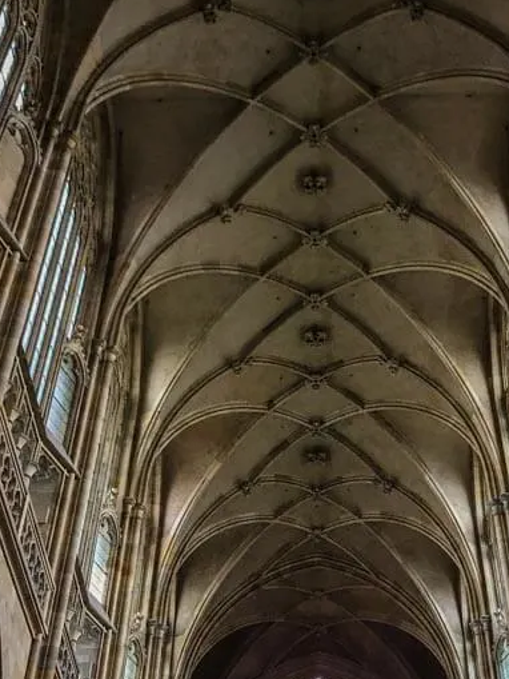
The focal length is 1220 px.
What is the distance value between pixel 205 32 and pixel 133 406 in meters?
7.27

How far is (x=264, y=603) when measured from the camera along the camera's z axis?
95.3 feet

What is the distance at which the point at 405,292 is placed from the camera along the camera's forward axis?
22.8 m

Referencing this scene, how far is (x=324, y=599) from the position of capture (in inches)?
1144

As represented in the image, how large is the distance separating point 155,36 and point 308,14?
8.25 feet

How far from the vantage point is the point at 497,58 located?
18.0m

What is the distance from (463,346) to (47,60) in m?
9.77

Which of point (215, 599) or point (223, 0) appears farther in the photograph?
point (215, 599)

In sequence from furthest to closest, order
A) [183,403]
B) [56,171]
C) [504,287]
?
[183,403], [504,287], [56,171]

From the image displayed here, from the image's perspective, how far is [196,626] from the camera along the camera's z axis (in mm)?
26959

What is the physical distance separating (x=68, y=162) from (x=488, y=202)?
7496 millimetres

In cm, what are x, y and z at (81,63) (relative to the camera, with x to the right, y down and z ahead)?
(-243, -389, 1742)

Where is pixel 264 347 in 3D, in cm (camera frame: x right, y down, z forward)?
(20, 16, 2375)

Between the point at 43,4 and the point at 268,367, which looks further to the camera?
the point at 268,367

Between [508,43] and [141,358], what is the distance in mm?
9264

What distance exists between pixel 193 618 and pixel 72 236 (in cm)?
1141

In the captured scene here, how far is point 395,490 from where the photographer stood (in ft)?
85.2

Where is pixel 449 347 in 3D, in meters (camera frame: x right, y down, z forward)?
(3.69, 0.15, 22.94)

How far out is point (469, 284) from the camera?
22599 millimetres

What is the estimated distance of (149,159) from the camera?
20704mm

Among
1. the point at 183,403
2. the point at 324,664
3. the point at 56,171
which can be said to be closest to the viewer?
the point at 56,171

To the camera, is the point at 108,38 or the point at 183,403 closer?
the point at 108,38

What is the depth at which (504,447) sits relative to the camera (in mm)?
21711
